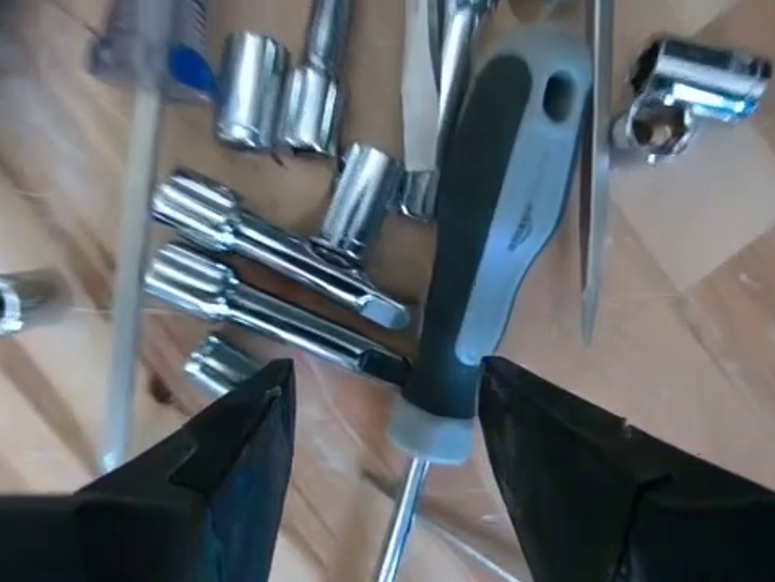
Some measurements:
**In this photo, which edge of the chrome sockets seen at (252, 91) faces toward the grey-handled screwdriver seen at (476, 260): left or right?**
Right.

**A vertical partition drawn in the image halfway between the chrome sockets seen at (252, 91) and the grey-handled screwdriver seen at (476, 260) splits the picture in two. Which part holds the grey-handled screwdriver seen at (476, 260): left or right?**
Right.

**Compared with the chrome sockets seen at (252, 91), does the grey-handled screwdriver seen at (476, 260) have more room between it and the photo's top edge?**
Yes.

